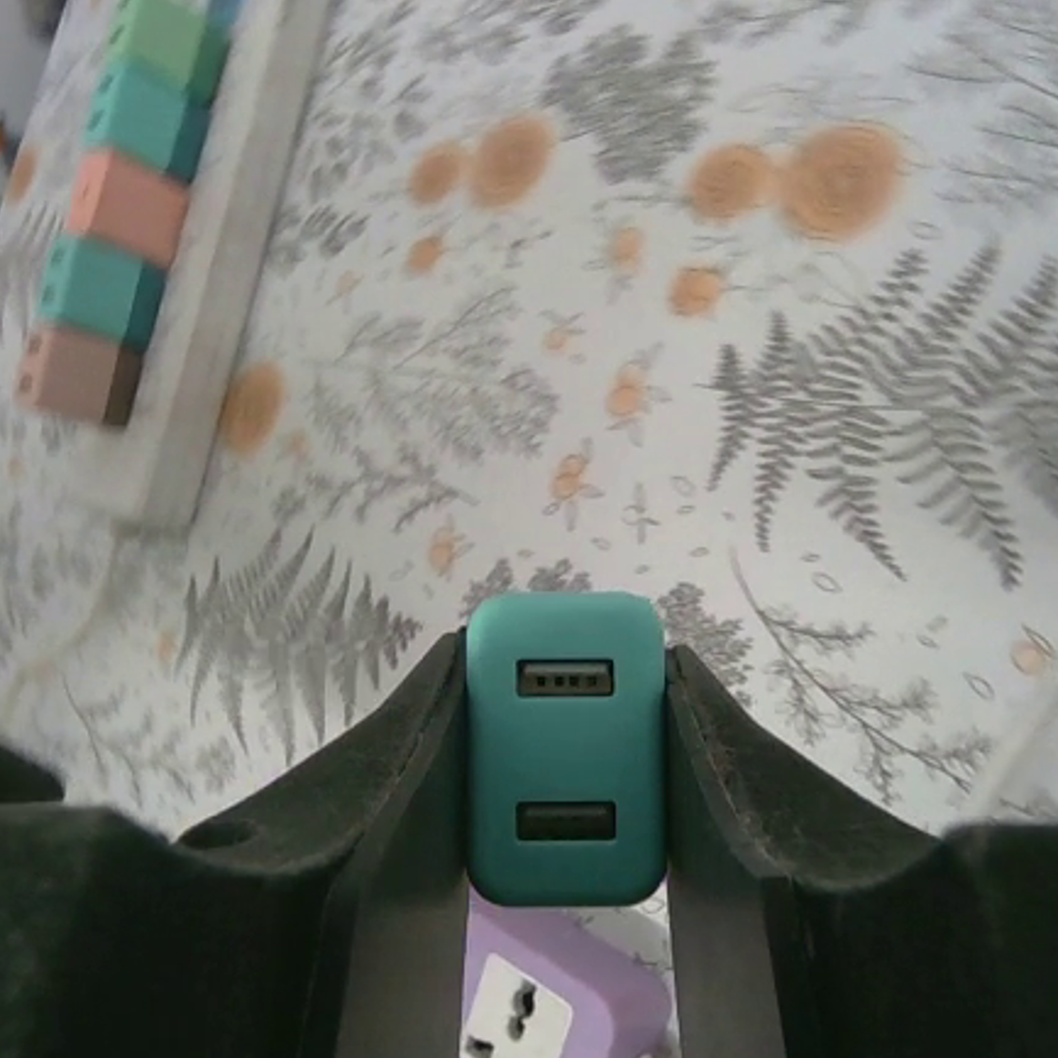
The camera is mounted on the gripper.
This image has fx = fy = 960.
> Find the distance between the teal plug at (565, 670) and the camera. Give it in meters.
0.123 meters.
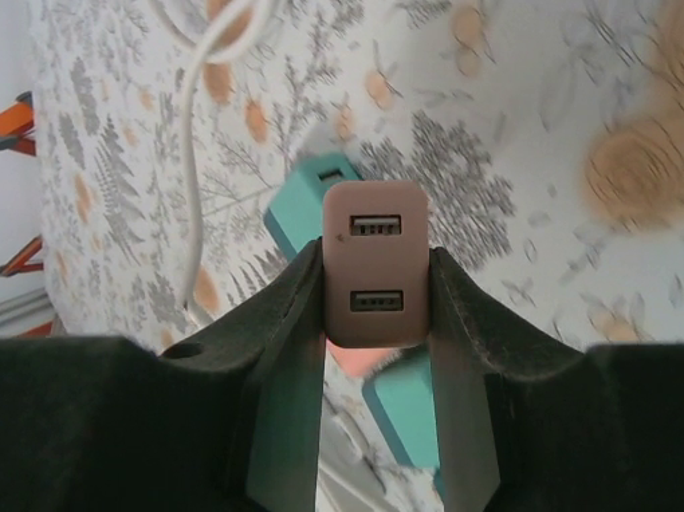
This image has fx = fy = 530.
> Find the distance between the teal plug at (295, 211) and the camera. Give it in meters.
0.219 meters.
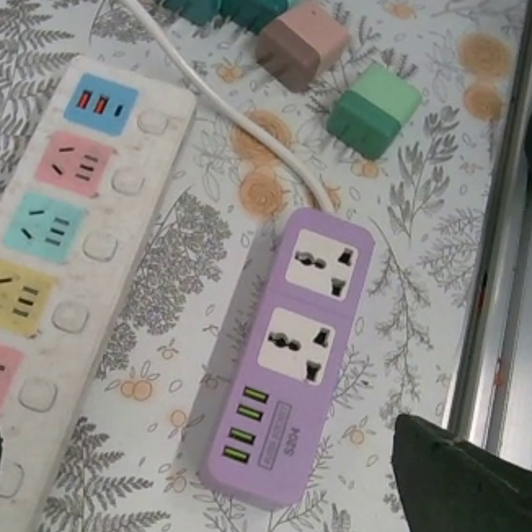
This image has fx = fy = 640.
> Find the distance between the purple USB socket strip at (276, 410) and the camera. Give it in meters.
0.313 meters.
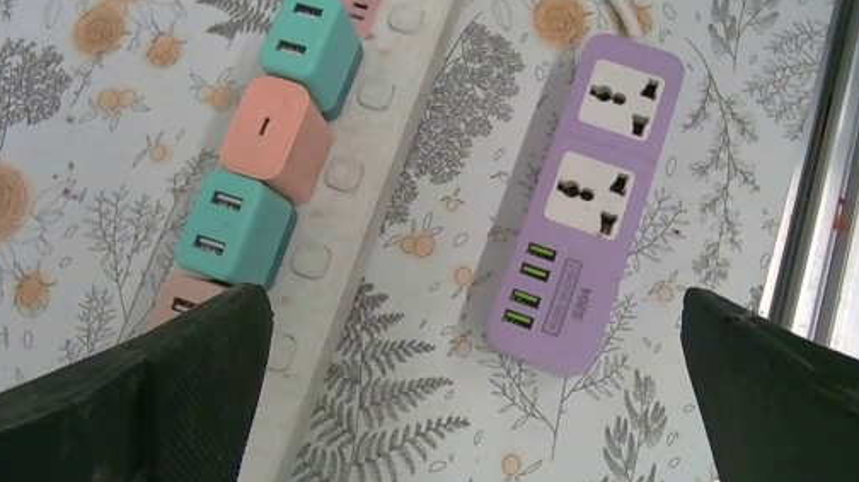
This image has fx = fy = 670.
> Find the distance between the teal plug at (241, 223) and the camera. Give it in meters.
0.253 meters.
